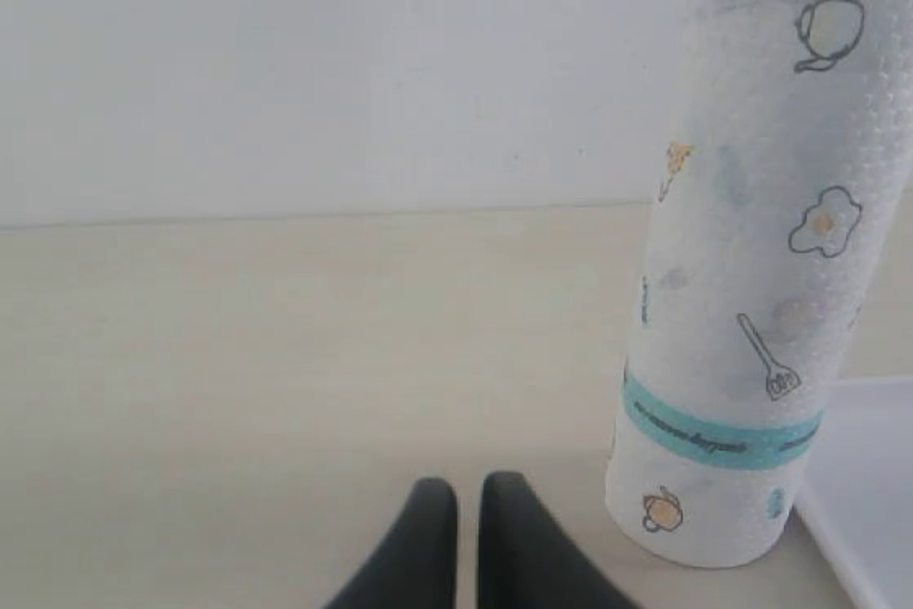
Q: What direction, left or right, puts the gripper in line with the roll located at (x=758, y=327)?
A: right
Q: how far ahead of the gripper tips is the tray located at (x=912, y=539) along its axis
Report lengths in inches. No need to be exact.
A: approximately 8 inches
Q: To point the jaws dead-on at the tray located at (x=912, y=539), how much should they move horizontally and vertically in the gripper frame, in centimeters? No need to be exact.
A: right by 19 centimeters, down by 12 centimeters
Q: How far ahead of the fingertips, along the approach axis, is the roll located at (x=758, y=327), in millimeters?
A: approximately 160 millimeters
